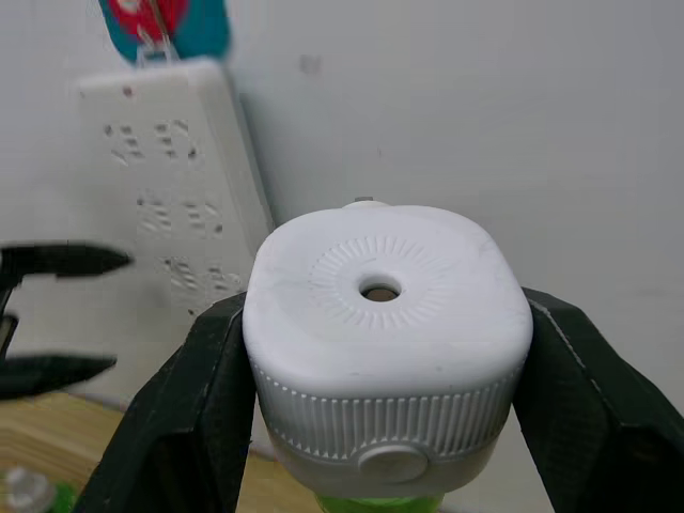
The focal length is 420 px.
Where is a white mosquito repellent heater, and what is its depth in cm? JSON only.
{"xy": [388, 320], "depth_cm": 7.5}
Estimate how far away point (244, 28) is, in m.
0.201
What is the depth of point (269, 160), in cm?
23.1
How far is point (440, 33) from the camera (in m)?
0.176
